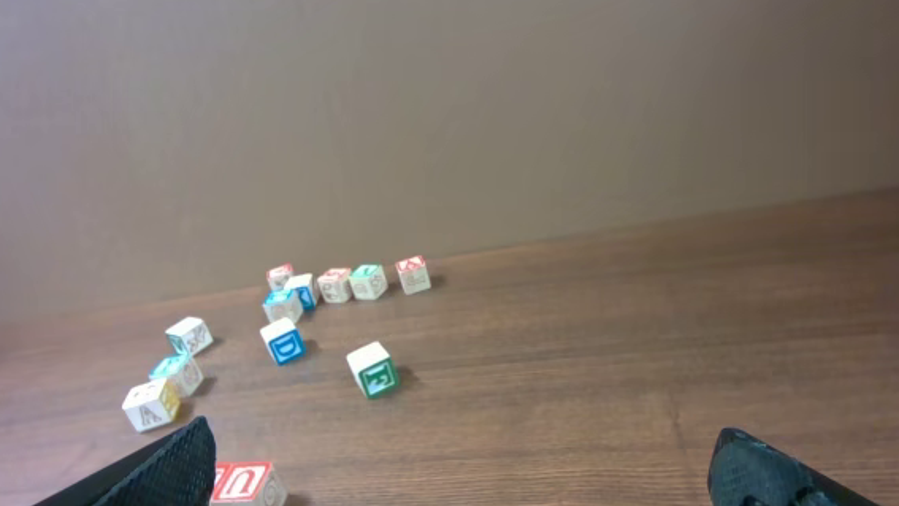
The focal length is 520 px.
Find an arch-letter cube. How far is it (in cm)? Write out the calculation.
Location: (148, 405)
Edges: (144, 383), (158, 425)
Span in pixels = √((158 − 144)² + (425 − 383)²) = 44 px
Actual span ≈ 3.9 cm
Depth = focal length × actual span / span in pixels = 520 × 3.9 / 44 = 46.1 cm
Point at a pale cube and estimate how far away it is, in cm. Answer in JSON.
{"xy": [191, 338], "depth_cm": 55.0}
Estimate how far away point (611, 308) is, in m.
0.467
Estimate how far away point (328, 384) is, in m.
0.451
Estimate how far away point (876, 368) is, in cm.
33.8
